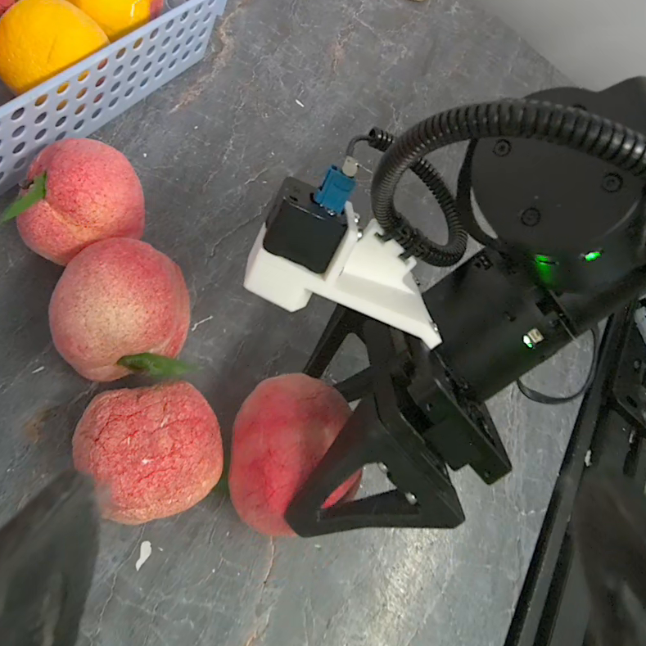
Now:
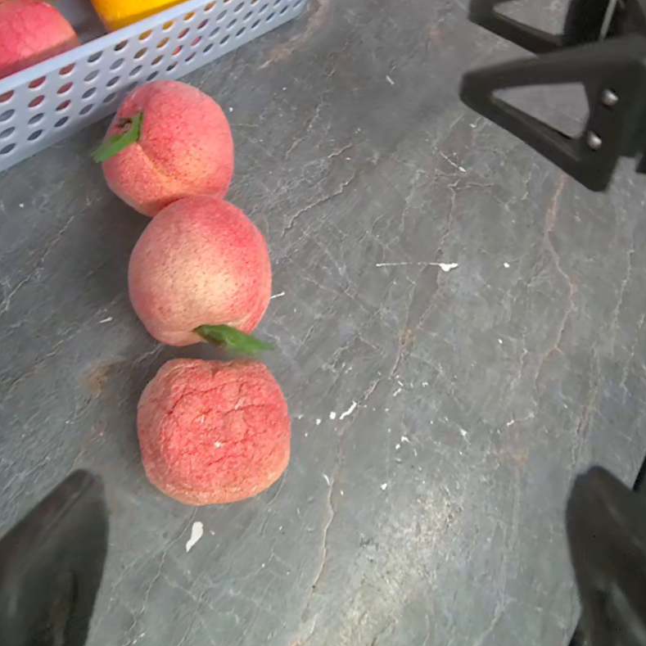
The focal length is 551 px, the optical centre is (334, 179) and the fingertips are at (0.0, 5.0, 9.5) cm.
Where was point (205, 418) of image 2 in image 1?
[132, 439]
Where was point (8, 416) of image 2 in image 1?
out of view
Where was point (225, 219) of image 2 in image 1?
[133, 255]
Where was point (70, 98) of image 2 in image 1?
out of view
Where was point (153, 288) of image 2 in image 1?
[69, 329]
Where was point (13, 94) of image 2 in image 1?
out of view
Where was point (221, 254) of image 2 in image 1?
[129, 287]
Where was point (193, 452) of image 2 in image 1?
[122, 472]
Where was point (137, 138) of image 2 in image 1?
[43, 196]
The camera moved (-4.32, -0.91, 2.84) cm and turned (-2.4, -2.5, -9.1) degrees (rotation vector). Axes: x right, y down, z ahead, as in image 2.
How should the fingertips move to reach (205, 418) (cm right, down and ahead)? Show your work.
Match in image 1: (132, 439)
Lens distortion: small
Without the rotation = (132, 439) rotated by (2.4, 2.5, 9.1) degrees = (127, 376)
Shift in x = 127 - 205 = -78 px
Pixels from centre = 127 - 334 = -207 px
Depth = (focal length * move right - pixels from centre * move ahead) / shift = (551 * (-4.32) - (-207) * 2.84) / (-78) = (-2380.32 - (-587.88)) / (-78) = -1792.44 / (-78) = 23.0 cm
Right of the camera ~ -5.3 cm
Down from the camera ~ 9.3 cm
From the fingertips = (right, down, depth) - fingertips = (-5.3, 9.3, 23.0) - (0.0, 5.0, 9.5) = (-5.3, 4.3, 13.5) cm
Between the fingers? no
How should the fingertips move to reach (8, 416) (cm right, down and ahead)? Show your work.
Match in image 1: out of view, so can't triangulate
Depth by eye ~ 24.6 cm
Right of the camera ~ -14.6 cm
Down from the camera ~ 9.9 cm
From the fingertips = (right, down, depth) - fingertips = (-14.6, 9.9, 24.6) - (0.0, 5.0, 9.5) = (-14.6, 4.9, 15.1) cm
Between the fingers? no
